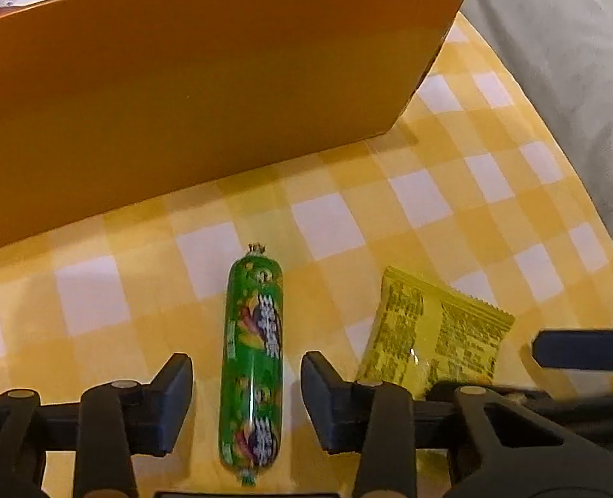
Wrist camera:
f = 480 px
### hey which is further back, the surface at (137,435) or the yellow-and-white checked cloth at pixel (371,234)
the yellow-and-white checked cloth at pixel (371,234)

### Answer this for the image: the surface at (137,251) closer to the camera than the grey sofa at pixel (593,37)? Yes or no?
yes

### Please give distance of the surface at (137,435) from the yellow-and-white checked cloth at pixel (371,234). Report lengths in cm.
about 15.7 cm

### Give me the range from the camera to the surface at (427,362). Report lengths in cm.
about 19.2 cm

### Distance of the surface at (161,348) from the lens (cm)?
about 18.1 cm

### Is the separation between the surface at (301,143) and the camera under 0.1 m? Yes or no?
no

